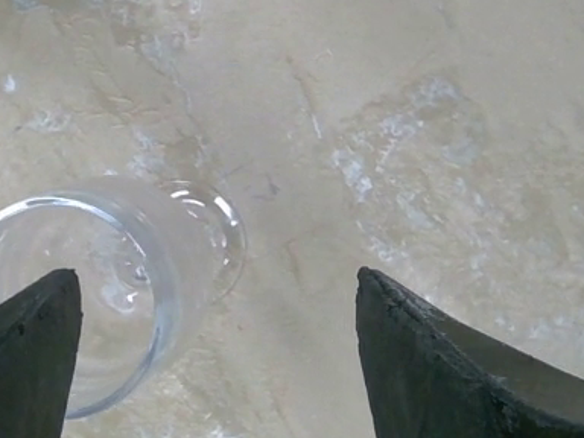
- How far away does the spot at pixel (x=335, y=415) sit from the point where this was shot? I need it in millimeters.
= 348
- The spot at pixel (x=371, y=294) and the spot at pixel (x=186, y=52): which is further from the camera?
= spot at pixel (x=186, y=52)
- How far is it from the spot at pixel (x=277, y=139) over to the spot at pixel (x=514, y=364)? I need it in millimeters.
= 258
- how far the spot at pixel (x=371, y=294) from the spot at pixel (x=107, y=238)
I need it in millimeters.
= 238
- Which object has the greater depth, the spot at pixel (x=514, y=364) or the spot at pixel (x=277, y=139)?
= spot at pixel (x=277, y=139)
- distance camera the spot at pixel (x=107, y=238)
I need it in millimeters.
= 346
- Depth to the spot at pixel (x=268, y=57), please. I need it in millimeters.
= 339
